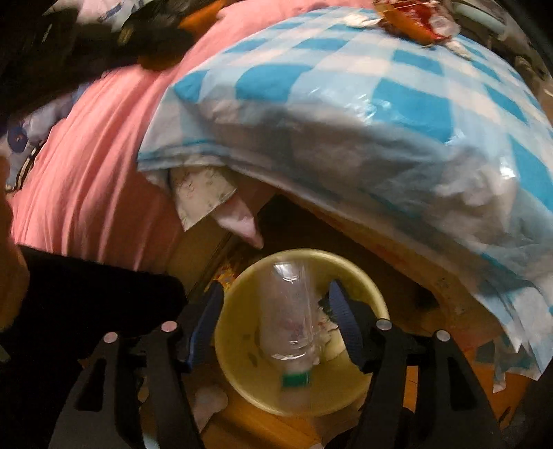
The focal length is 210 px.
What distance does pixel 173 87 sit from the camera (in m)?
0.18

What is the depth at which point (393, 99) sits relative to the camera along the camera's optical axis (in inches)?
3.46

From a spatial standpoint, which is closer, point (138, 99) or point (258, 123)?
point (258, 123)

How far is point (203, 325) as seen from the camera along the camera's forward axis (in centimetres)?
7.8

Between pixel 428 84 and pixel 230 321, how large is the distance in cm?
35.0

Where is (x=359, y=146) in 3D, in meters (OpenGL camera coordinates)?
(0.044, 0.045, -0.100)

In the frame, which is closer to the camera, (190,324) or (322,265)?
(190,324)

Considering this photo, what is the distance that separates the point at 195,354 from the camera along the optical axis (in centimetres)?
6.3

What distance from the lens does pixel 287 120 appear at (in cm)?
11.8

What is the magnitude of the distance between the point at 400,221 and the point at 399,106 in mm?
69

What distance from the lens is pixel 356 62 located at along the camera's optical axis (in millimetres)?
116

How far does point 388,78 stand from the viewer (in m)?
0.10

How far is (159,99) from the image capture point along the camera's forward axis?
0.21 metres

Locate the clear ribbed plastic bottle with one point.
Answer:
[288,311]

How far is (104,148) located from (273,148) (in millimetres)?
236

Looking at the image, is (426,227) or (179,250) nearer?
(426,227)

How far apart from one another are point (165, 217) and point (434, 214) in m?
0.34

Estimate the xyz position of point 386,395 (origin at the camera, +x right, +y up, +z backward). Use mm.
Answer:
(30, -45, -39)
